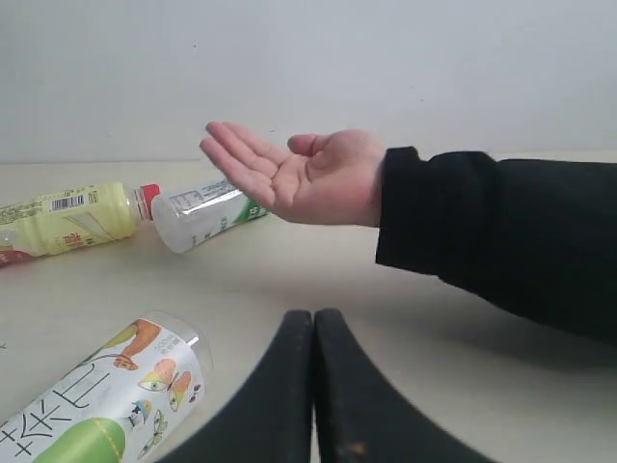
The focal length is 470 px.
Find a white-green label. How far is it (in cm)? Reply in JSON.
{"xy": [203, 214], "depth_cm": 48.7}
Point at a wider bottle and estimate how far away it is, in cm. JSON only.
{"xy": [107, 399], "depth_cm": 27.4}
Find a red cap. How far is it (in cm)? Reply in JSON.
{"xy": [149, 200], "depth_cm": 53.5}
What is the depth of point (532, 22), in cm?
57.9
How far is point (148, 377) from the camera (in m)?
0.29
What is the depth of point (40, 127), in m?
0.72
